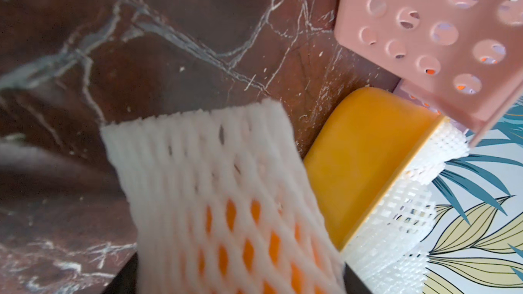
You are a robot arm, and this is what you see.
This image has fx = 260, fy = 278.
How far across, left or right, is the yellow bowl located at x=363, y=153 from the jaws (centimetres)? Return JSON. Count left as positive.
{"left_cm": -9.5}

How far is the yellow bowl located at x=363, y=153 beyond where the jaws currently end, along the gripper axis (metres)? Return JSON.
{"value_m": 0.092}

